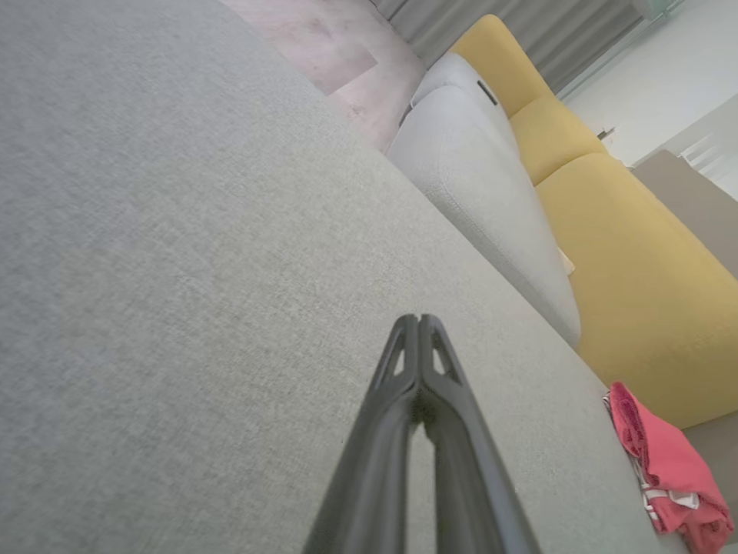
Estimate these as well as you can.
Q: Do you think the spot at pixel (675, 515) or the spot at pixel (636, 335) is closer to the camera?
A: The spot at pixel (675, 515).
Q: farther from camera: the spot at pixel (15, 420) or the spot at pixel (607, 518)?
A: The spot at pixel (607, 518).
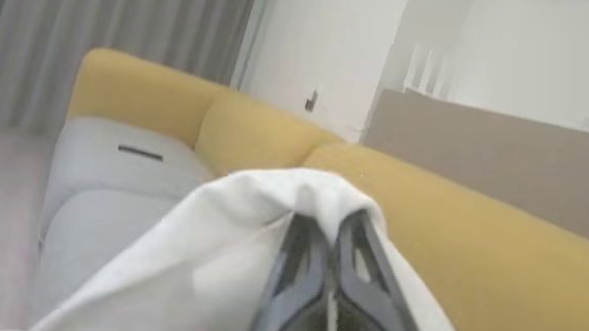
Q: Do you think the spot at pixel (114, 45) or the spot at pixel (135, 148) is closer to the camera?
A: The spot at pixel (135, 148).
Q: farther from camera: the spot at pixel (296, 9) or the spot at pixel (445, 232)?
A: The spot at pixel (296, 9).
